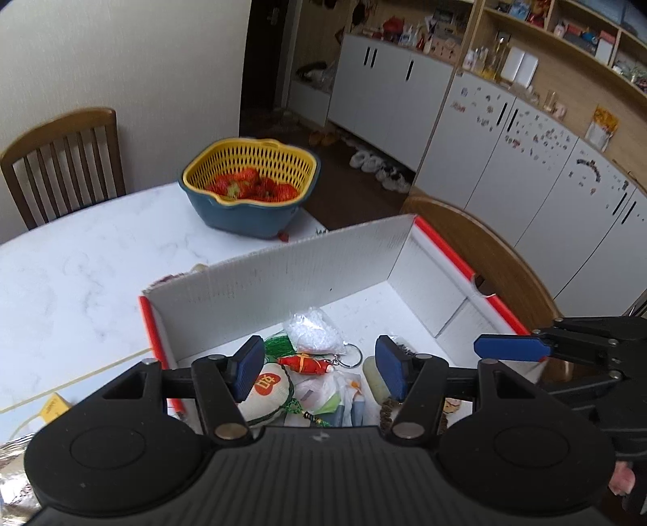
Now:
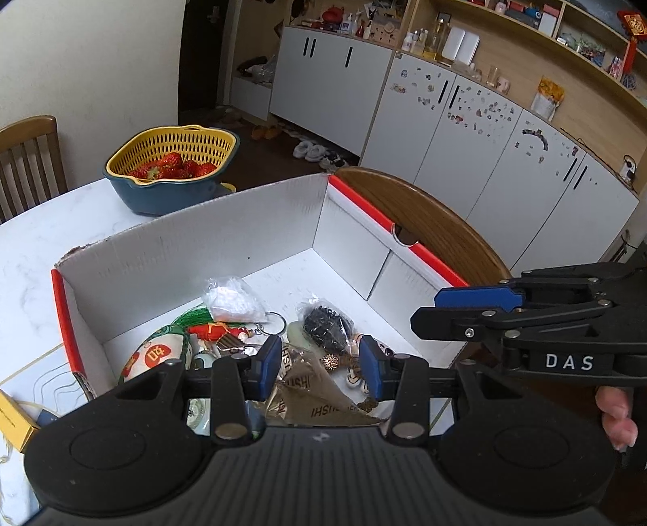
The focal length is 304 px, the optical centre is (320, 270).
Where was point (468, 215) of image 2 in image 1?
[518, 240]
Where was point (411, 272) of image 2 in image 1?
[483, 320]
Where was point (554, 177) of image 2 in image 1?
[603, 210]
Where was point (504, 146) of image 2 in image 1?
[558, 174]
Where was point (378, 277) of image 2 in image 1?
[450, 319]
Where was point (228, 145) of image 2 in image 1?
[309, 167]
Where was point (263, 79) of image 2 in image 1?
[322, 85]
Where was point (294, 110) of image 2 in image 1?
[353, 119]
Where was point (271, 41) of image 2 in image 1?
[332, 47]
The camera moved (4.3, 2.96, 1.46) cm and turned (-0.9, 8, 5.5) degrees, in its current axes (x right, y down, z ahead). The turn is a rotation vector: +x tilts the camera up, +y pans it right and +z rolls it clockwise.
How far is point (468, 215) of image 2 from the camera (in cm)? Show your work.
Match in image 1: (518, 240)
Lens distortion: too large to triangulate
Depth by eye ~ 163.1 cm
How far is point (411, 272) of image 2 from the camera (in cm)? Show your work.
Match in image 1: (483, 320)
Lens distortion: too large to triangulate
Depth by eye ~ 27.5 cm
